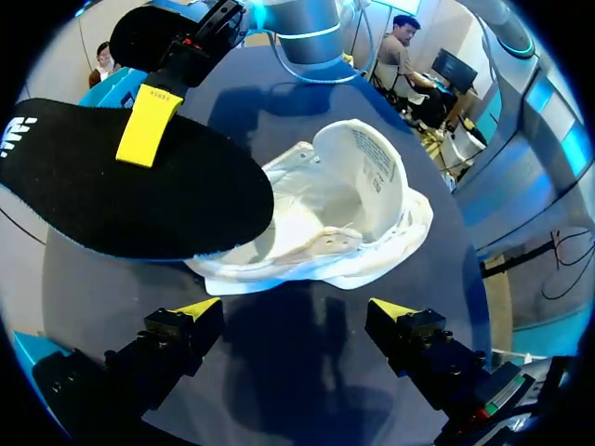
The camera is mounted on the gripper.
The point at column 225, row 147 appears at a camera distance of 11 cm.
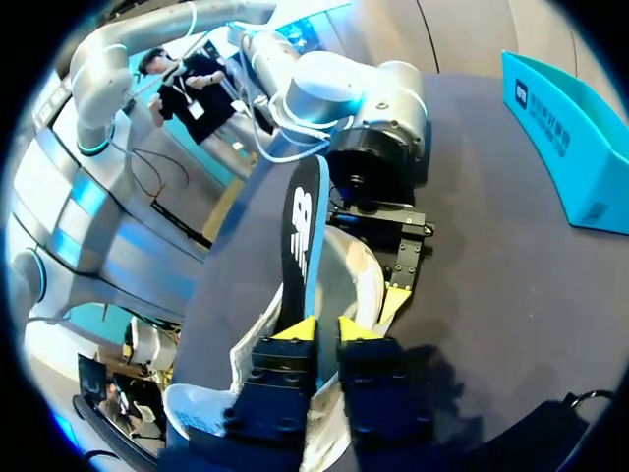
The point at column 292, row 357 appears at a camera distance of 7 cm.
